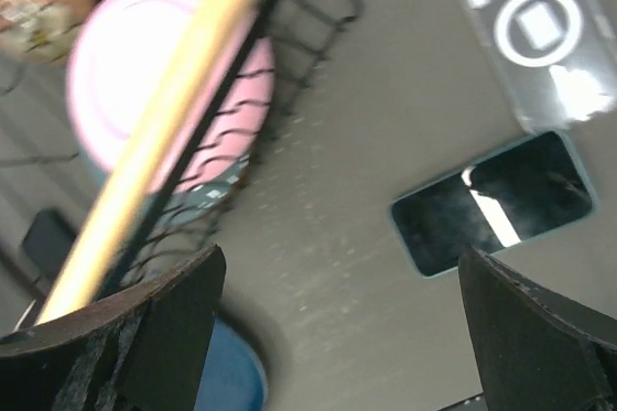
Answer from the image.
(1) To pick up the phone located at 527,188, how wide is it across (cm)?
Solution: 7.1 cm
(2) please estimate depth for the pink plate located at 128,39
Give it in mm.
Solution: About 363 mm from the camera.
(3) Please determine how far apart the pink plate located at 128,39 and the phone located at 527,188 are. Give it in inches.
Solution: I'd say 13.7 in.
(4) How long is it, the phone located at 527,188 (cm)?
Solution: It's about 14.6 cm long.
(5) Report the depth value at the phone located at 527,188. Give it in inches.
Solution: Looks like 12.7 in.
